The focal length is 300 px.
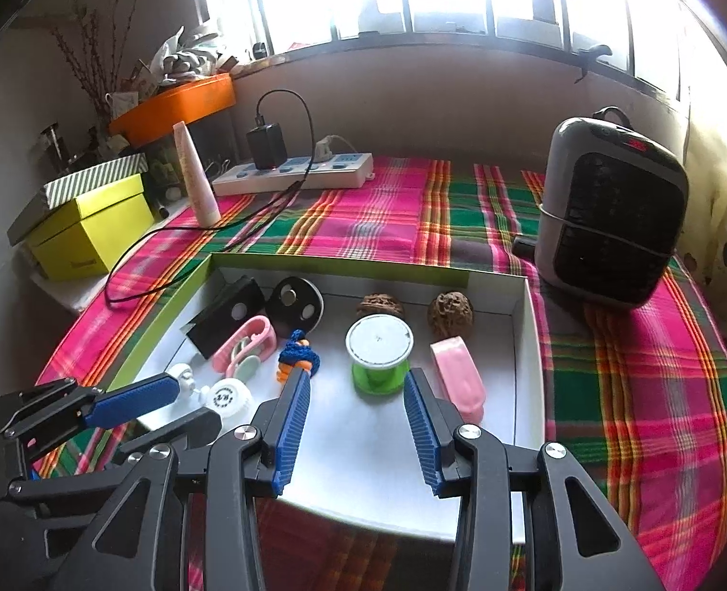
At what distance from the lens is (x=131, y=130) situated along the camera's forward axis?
365 mm

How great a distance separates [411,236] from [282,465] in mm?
226

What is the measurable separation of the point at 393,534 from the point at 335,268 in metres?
0.16

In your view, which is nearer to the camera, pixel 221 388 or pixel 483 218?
pixel 221 388

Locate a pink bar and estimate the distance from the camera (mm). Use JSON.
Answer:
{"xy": [457, 380], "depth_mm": 133}

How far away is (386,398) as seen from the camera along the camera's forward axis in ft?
0.51

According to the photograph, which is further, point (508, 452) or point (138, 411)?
point (138, 411)

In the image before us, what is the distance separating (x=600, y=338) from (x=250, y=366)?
240 mm

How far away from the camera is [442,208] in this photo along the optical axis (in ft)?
0.99

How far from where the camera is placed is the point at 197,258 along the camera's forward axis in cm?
28.9

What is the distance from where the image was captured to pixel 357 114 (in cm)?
46.1

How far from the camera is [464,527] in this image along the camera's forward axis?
0.156 ft

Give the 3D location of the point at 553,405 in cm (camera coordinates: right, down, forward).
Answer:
(11.0, 6.2, 13.5)

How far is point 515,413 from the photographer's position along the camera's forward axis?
13.6cm

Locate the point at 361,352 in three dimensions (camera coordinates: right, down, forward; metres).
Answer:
(-0.001, 0.028, 0.143)

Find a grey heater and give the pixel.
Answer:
[613, 215]

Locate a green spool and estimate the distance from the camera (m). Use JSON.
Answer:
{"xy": [379, 356], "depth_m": 0.140}

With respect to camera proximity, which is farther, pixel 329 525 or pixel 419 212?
pixel 419 212

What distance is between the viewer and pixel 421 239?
0.824 feet

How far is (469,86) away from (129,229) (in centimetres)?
59.4
